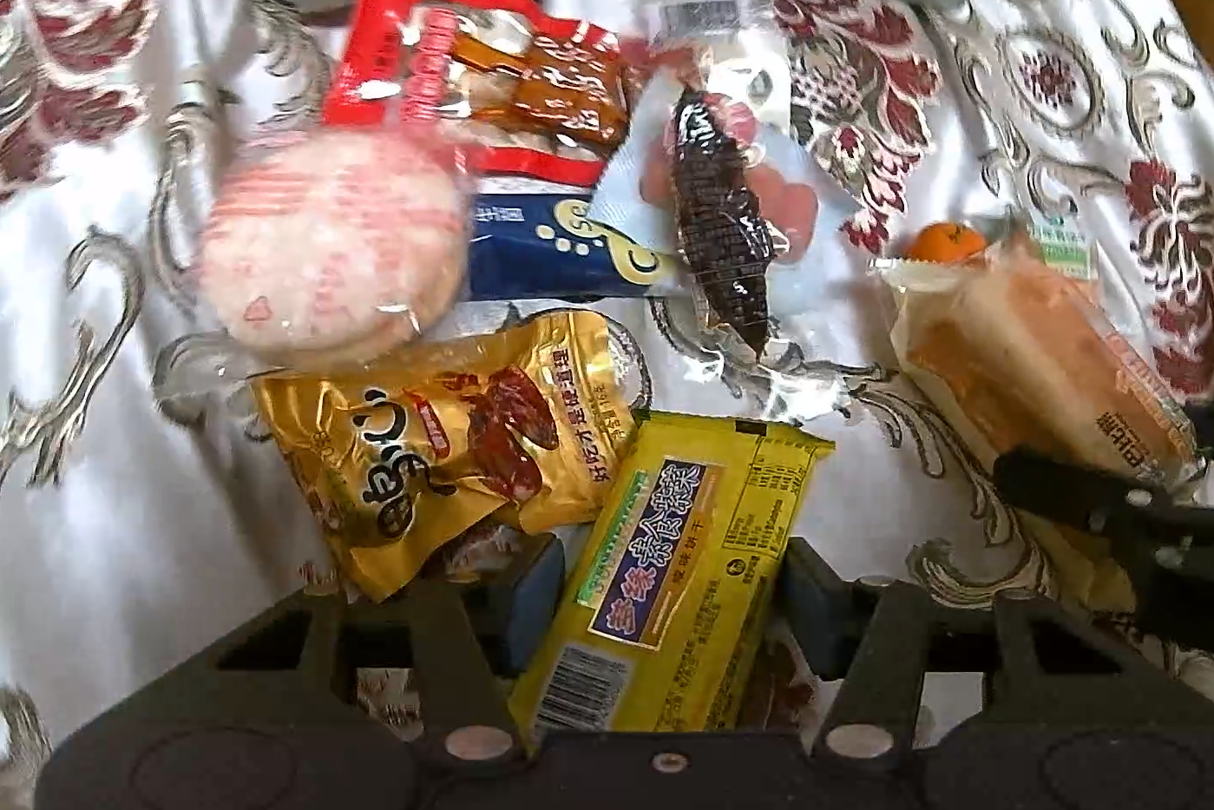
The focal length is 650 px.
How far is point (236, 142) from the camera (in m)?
0.17
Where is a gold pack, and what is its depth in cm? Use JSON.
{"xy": [438, 462], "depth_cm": 15.5}
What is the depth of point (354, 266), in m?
0.14
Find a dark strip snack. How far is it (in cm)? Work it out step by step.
Location: (720, 219)
Edge pixels: (677, 237), (759, 208)
Apparent size = √((759 - 677)² + (237 - 208)²) = 87 px
Real size ≈ 2.7 cm
Distance = focal length × real size / apparent size = 650 × 2.7 / 87 = 20.2 cm
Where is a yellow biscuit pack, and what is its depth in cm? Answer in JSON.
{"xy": [690, 583], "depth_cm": 15.3}
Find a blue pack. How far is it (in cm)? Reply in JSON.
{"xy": [551, 245], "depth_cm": 18.6}
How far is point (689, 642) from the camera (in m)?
0.14
